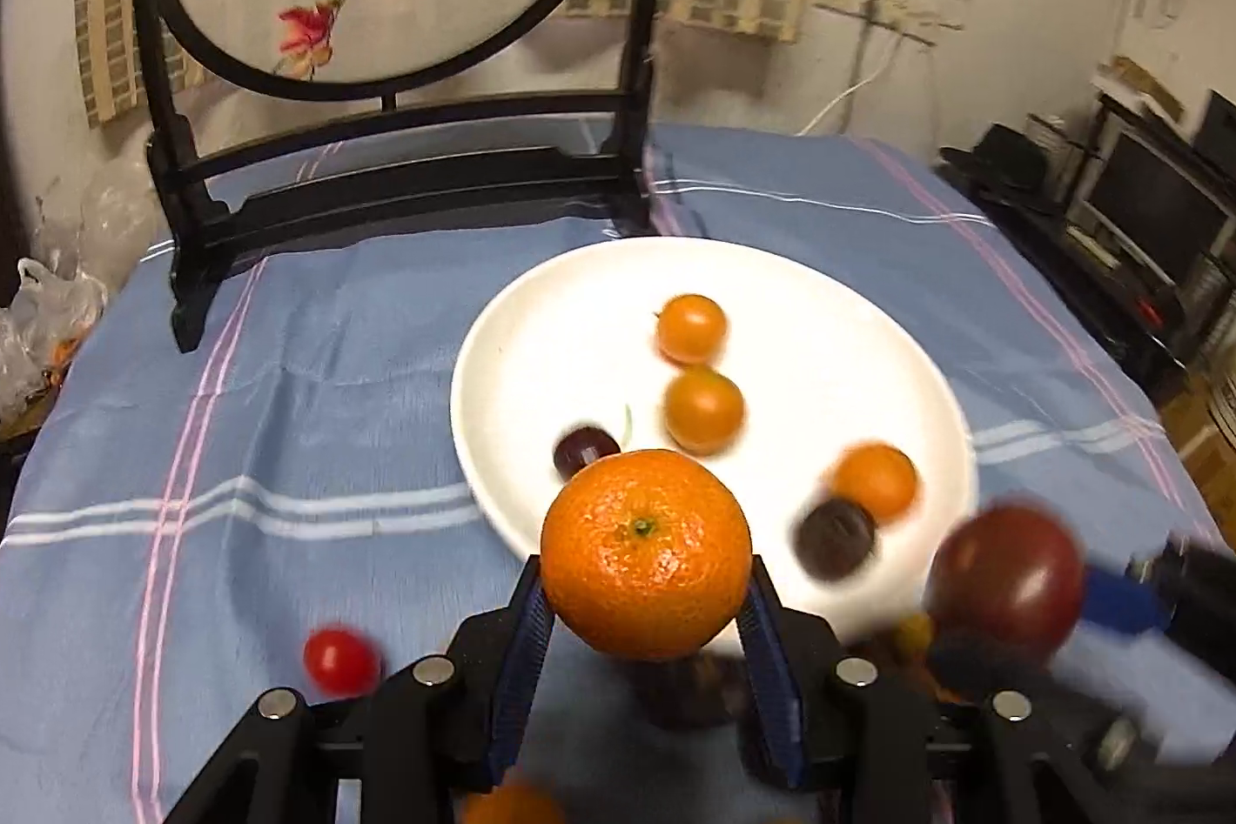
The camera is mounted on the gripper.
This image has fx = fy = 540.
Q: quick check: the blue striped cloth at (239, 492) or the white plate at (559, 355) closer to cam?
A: The blue striped cloth is in front.
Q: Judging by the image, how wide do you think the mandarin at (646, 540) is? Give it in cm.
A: About 4.0 cm across.
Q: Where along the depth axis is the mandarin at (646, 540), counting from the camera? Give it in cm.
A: 9.4 cm.
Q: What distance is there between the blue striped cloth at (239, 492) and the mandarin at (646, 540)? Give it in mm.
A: ~206 mm
